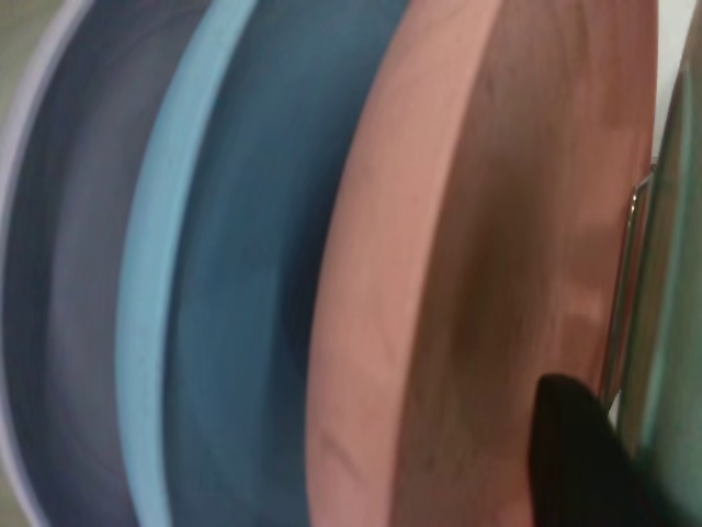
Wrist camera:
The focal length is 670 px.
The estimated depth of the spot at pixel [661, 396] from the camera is 11.7 cm.
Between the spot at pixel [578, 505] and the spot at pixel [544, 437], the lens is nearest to the spot at pixel [578, 505].
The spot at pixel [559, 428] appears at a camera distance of 10.6 cm.
